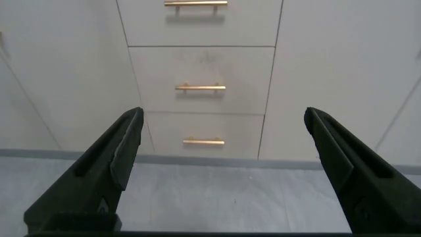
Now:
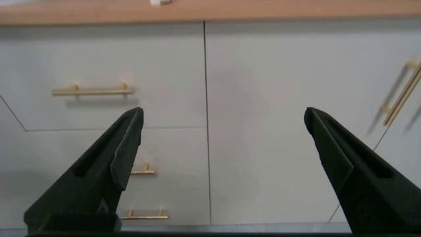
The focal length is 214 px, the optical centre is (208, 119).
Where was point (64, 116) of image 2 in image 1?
[167, 28]
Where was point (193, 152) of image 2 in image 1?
[260, 71]
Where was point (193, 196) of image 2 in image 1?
[249, 123]
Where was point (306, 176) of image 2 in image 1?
[350, 106]
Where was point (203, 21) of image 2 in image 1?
out of view
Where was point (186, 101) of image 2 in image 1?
[267, 16]
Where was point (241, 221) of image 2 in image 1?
[284, 158]
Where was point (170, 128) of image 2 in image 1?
[247, 44]
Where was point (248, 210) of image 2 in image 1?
[292, 144]
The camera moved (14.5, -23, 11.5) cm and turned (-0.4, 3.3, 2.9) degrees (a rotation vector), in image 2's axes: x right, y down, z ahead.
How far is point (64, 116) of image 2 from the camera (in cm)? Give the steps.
In image 1: (167, 28)
Lens distortion: small
Corrected for the turn = (167, 28) rotated by (0.4, -3.3, -2.9) degrees = (149, 28)
Disparity in y = 28 − 116 = -88 px
Pixels from centre = 28 − 119 = -91 px
Depth = (focal length × move down − pixels from centre × move ahead) / disparity = (214 × (-23) − (-91) × 11.5) / (-88) = (-4922 − (-1046.5)) / (-88) = -3875.5 / (-88) = 44.0 cm
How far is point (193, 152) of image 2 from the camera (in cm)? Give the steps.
In image 1: (260, 71)
Lens distortion: small
Corrected for the turn = (260, 71) rotated by (0.4, -3.3, -2.9) degrees = (245, 68)
Disparity in y = 68 − 152 = -84 px
Pixels from centre = 68 − 119 = -51 px
Depth = (focal length × move down − pixels from centre × move ahead) / disparity = (214 × (-23) − (-51) × 11.5) / (-84) = (-4922 − (-586.5)) / (-84) = -4335.5 / (-84) = 51.6 cm
